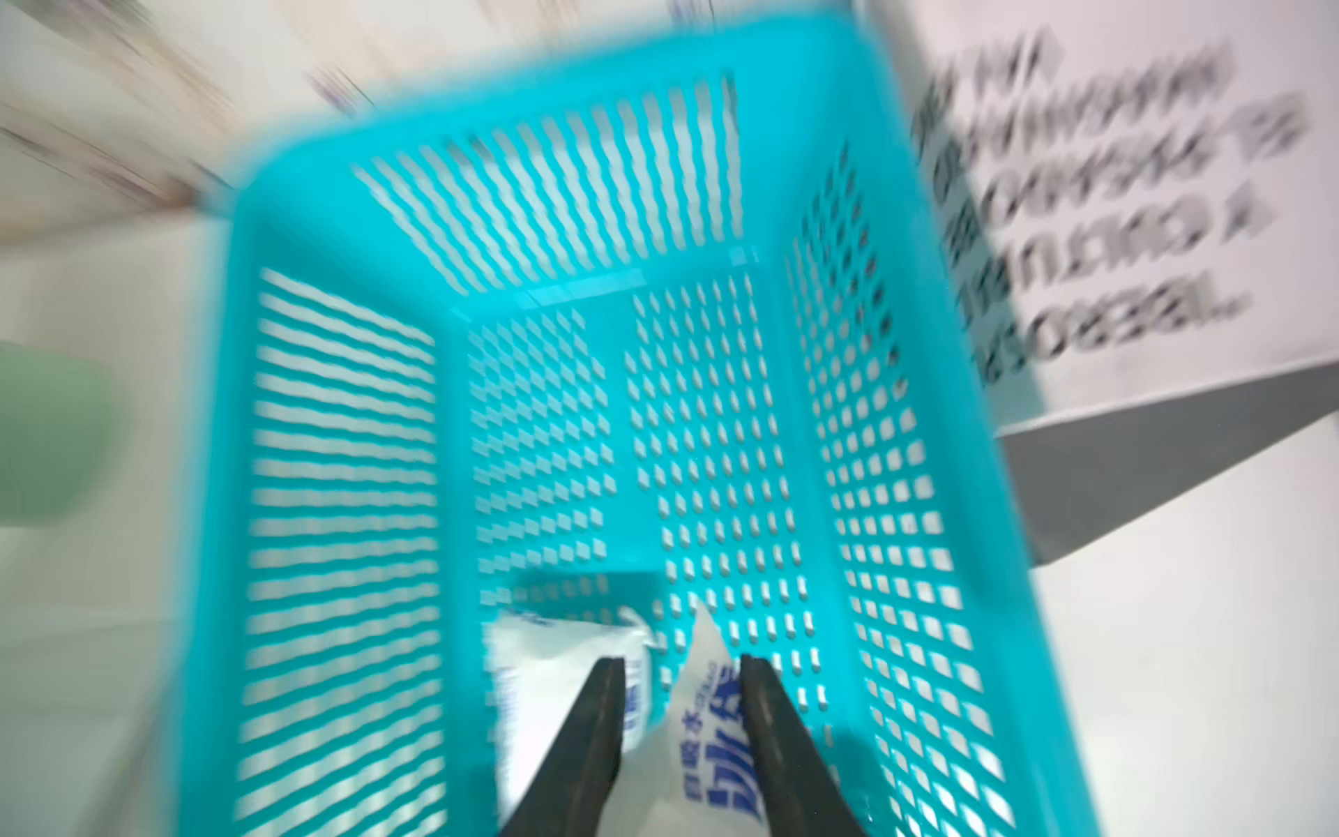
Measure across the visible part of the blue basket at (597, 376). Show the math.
Actual size ≈ 26.9 cm
Edge pixels: (212, 426), (988, 426)
Size in pixels = 988 − 212 = 776 px
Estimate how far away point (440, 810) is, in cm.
22.1
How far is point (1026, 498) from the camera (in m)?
0.195
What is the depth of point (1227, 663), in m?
0.206
